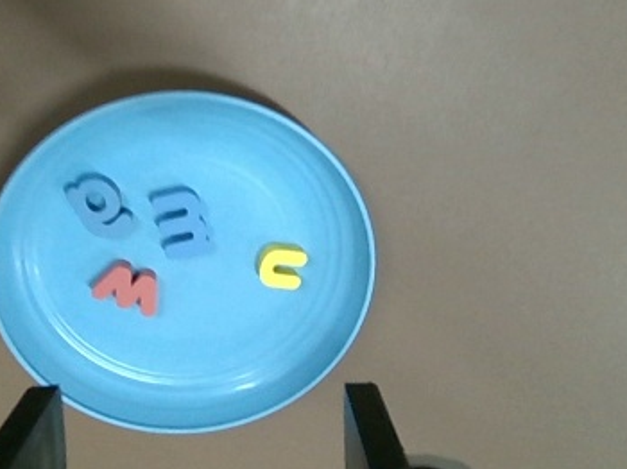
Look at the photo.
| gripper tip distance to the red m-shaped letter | 206 mm |
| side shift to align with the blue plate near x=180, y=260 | left by 24 mm |
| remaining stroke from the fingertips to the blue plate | 201 mm |
